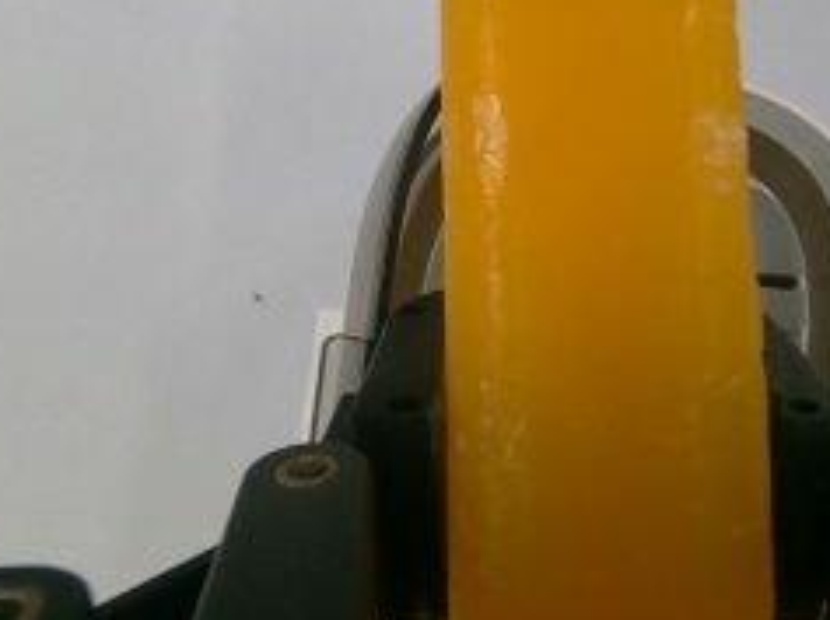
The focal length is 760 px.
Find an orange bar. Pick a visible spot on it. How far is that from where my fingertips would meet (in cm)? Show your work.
Where the fingertips would meet: pixel (555, 342), depth: about 10.8 cm
Orange bar: pixel (611, 583), depth: about 7.4 cm
Forward = object depth - fingertip depth = 7.4 - 10.8 = -3.4 cm
Right of the fingertips: about 0.4 cm
Down from the fingertips: about 2.5 cm
Straight-line distance = sqrt(forward^2 + right^2 + down^2) = sqrt((-3.4)^2 + 0.4^2 + 2.5^2) = 4.2 cm
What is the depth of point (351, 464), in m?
0.08
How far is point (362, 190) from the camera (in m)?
0.18
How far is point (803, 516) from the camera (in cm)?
8.2
